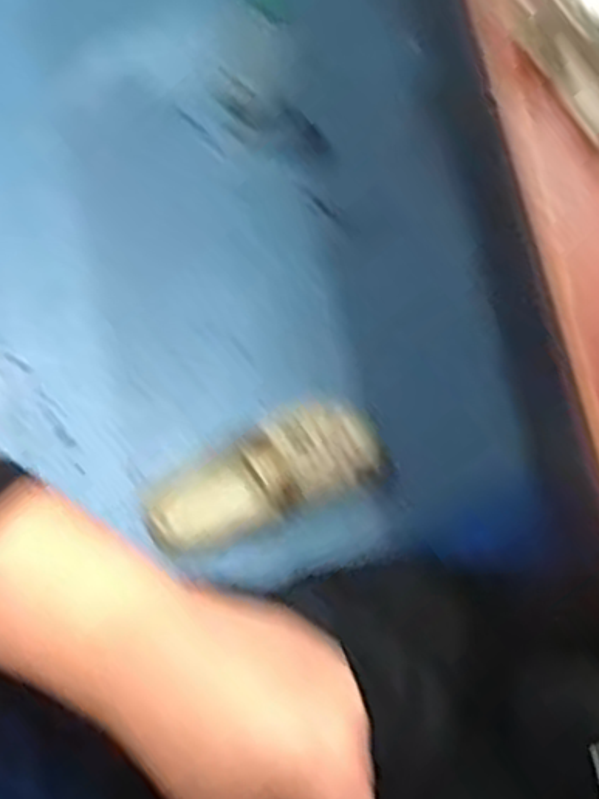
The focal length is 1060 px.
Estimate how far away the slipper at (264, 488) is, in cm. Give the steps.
Opposite edges: (144, 524), (374, 428)
Physical span parallel to the image plane ≈ 23.8 cm
Apparent span = √((374 − 144)² + (524 − 428)²) = 249 px
Depth = focal length × physical span / apparent span = 1060 × 23.8 / 249 = 101.3 cm
